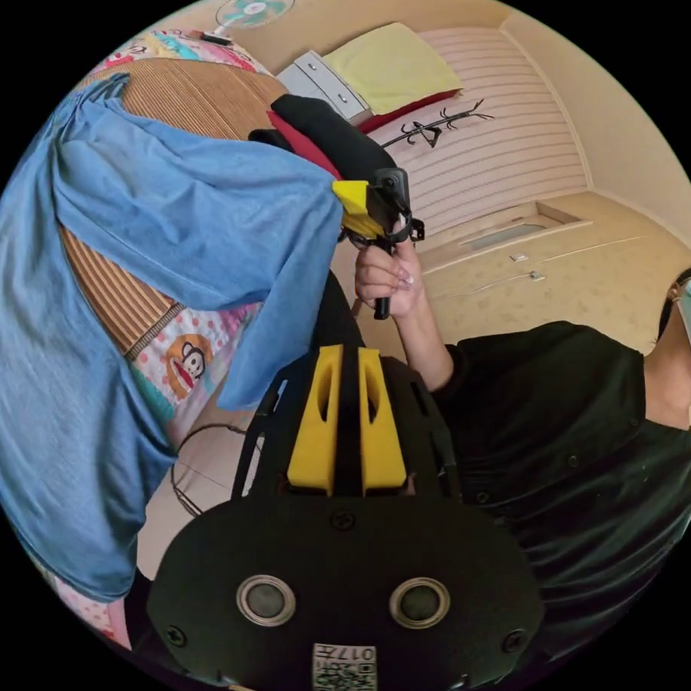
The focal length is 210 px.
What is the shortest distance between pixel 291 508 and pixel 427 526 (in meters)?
0.037

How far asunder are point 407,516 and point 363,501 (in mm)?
13

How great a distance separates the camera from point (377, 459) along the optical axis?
2.58 inches

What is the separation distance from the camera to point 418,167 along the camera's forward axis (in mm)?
1786

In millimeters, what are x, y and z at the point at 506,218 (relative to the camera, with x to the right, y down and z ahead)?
(1887, -1536, 1829)

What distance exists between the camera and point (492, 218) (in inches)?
75.23

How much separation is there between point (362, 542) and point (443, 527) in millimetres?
22

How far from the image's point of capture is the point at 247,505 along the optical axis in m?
0.046

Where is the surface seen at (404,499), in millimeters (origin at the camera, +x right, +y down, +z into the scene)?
(16, 42, 48)

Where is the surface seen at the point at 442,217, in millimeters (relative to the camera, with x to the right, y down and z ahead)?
(1153, -1559, 2166)

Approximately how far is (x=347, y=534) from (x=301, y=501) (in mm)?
15

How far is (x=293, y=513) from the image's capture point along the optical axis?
0.148 ft

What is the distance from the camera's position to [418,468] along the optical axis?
2.42 inches

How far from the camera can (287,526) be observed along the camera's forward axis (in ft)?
0.138

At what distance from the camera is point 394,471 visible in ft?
0.203

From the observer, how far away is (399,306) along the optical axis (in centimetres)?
28.7
